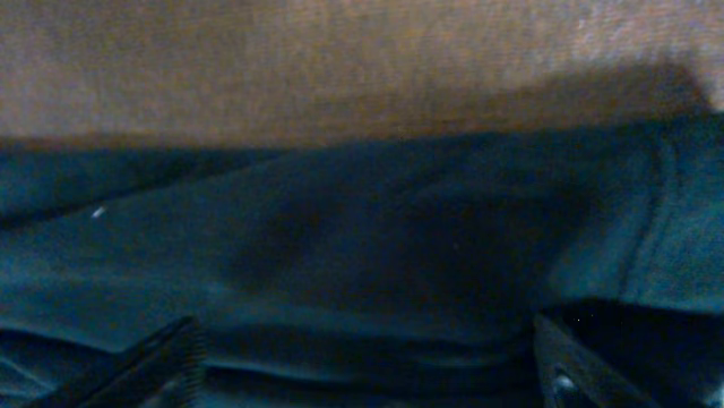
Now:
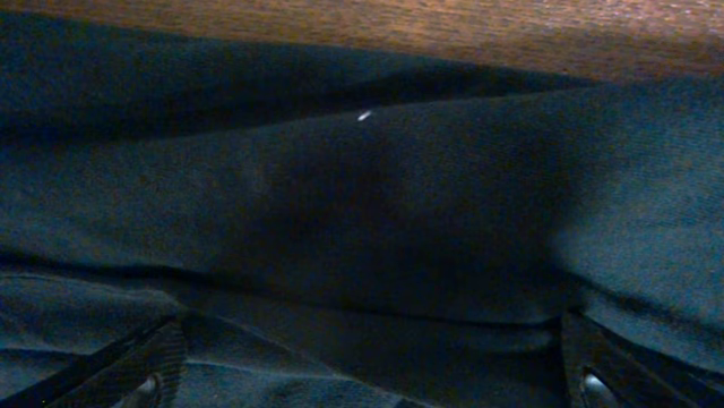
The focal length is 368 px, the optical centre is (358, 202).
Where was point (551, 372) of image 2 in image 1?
on the gripper
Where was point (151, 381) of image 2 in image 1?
on the gripper
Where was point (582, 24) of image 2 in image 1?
[266, 69]
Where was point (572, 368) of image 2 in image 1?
on the gripper
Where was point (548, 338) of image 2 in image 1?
on the gripper
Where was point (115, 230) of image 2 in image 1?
out of view
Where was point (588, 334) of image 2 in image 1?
on the gripper
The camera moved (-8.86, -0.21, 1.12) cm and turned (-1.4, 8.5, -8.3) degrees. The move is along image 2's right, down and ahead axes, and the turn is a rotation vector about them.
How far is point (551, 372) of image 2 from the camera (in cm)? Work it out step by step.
In image 1: it moves with the camera, so can't triangulate
Depth by eye ≈ 8.5 cm
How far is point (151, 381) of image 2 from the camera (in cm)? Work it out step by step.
In image 1: it moves with the camera, so can't triangulate
Depth by eye ≈ 7.1 cm
